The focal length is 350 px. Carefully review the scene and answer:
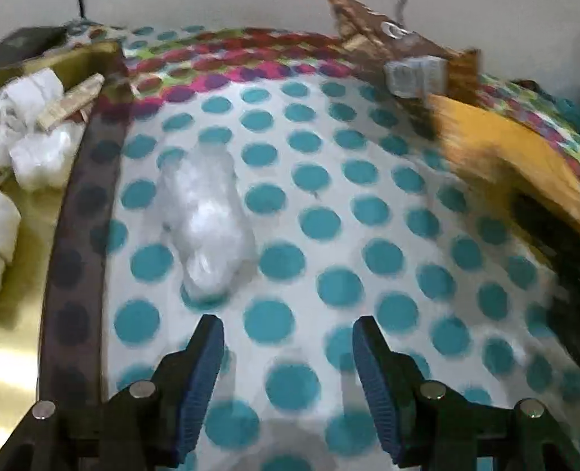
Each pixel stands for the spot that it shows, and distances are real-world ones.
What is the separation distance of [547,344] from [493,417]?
0.466ft

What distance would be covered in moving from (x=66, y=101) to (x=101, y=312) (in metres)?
0.154

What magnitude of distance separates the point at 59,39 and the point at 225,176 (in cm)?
37.7

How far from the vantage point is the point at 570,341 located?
0.096 m

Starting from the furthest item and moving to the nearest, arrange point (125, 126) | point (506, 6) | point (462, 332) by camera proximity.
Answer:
1. point (506, 6)
2. point (125, 126)
3. point (462, 332)

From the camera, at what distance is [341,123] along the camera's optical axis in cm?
25.1

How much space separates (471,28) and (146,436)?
17.63 inches

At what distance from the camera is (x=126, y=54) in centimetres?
30.0

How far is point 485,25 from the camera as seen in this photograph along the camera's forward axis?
299 mm

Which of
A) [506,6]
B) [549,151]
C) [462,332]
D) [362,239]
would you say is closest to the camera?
[549,151]

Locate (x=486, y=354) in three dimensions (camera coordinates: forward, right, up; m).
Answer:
(0.157, 0.106, -0.065)

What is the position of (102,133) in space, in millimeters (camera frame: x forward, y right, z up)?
(176, -111, 60)

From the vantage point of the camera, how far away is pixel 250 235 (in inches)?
6.28

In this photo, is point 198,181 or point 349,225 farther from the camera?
point 349,225

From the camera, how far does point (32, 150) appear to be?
16.5cm

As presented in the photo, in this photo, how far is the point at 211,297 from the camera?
0.162 meters

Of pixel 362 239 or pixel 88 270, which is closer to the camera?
pixel 88 270

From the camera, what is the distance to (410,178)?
0.736 feet

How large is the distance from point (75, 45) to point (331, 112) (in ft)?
1.076

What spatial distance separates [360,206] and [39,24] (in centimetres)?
50.2

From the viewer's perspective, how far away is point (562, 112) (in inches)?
12.88

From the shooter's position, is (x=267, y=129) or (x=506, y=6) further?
(x=506, y=6)

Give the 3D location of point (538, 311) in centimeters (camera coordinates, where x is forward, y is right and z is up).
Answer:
(17.2, 15.6, -4.8)
